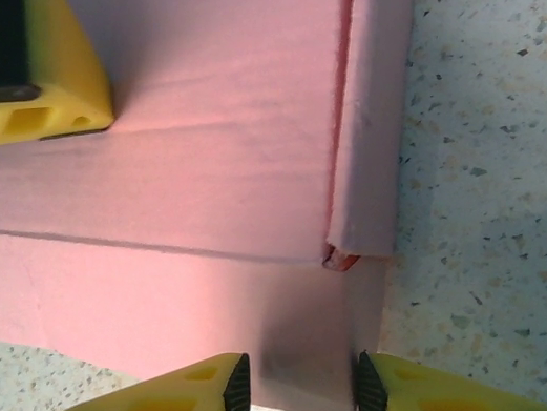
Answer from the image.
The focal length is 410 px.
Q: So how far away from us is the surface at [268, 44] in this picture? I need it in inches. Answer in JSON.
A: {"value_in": 3.9}
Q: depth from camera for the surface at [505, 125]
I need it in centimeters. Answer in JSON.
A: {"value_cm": 10.3}
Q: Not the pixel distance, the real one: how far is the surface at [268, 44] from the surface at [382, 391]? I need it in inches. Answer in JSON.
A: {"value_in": 3.1}
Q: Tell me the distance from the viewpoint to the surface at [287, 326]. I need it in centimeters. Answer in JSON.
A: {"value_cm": 9.0}
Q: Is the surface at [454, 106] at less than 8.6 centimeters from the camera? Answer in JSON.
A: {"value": false}
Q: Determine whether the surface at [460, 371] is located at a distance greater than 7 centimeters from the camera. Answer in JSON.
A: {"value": true}
